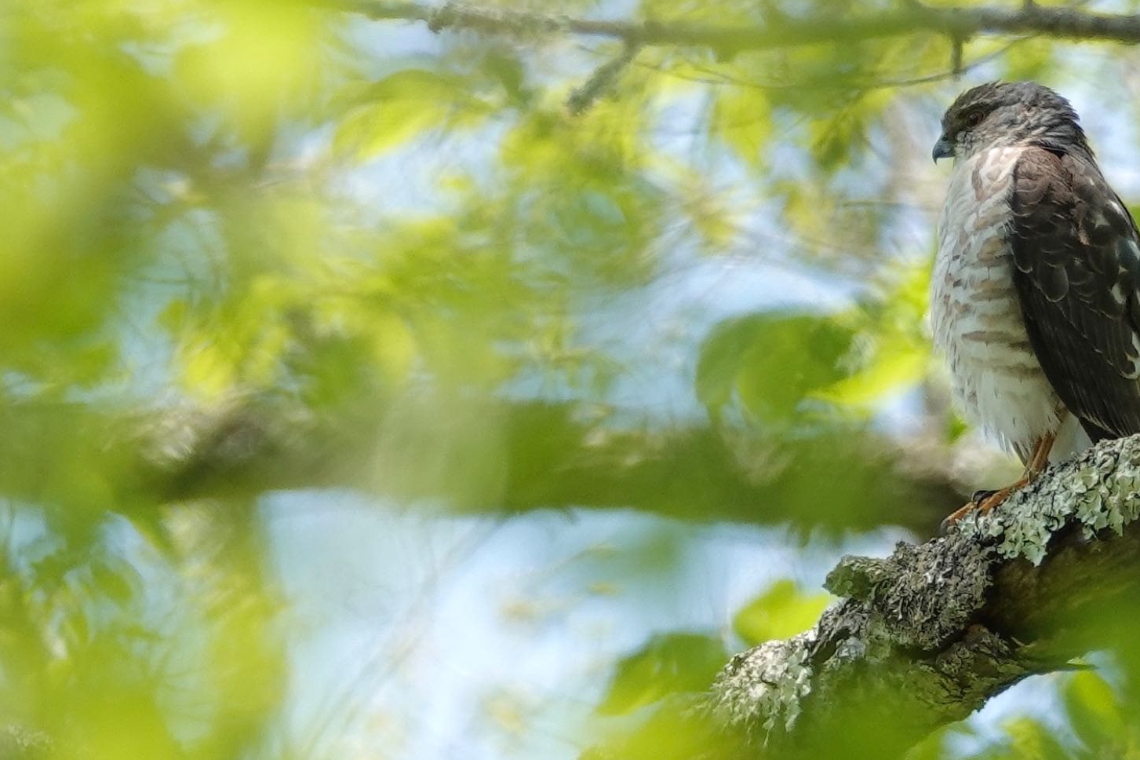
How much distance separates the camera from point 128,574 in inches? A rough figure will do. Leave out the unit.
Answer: 22
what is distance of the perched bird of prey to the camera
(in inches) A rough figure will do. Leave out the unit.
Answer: 41
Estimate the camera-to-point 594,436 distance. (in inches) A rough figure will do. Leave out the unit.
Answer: 22
